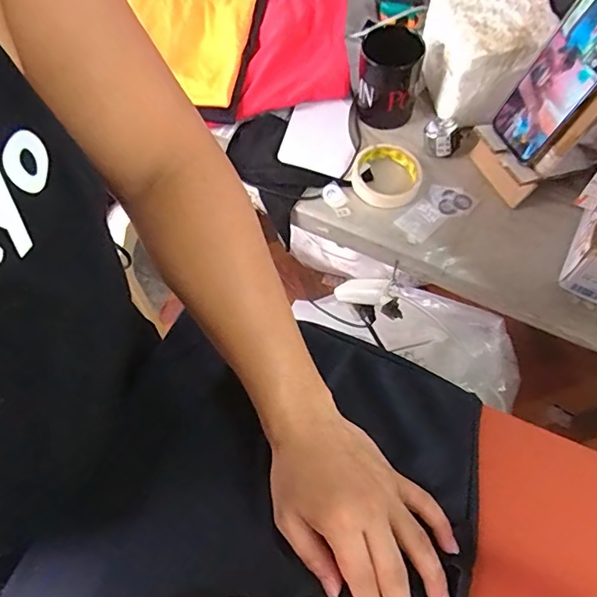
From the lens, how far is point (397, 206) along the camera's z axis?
0.662 meters

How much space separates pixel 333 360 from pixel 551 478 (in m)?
0.197

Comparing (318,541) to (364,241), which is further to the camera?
(364,241)

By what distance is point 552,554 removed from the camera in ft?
1.161

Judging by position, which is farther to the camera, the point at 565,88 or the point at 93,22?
the point at 565,88

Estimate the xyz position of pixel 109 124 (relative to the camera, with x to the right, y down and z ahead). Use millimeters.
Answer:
(-107, -97, 297)

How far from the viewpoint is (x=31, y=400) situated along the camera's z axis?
28.7 centimetres

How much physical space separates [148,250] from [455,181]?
0.473 meters

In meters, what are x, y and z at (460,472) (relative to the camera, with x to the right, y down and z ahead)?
(0.128, 0.138, 0.372)

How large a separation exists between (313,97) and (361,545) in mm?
632

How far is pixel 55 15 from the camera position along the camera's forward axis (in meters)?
0.240

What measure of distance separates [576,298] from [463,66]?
324mm

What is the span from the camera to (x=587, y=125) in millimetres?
572

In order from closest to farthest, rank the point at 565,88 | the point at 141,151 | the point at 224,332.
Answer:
the point at 141,151, the point at 224,332, the point at 565,88

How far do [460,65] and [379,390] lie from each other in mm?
465

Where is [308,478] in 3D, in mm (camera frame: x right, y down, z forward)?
(7, 124, 326)

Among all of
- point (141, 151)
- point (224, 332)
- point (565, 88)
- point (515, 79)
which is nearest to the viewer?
point (141, 151)

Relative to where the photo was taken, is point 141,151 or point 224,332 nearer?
point 141,151

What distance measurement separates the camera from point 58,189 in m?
0.241

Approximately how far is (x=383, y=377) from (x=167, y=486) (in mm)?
196

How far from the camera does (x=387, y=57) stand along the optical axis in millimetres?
650

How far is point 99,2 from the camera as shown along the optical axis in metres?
0.264

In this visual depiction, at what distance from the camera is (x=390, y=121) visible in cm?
73.3
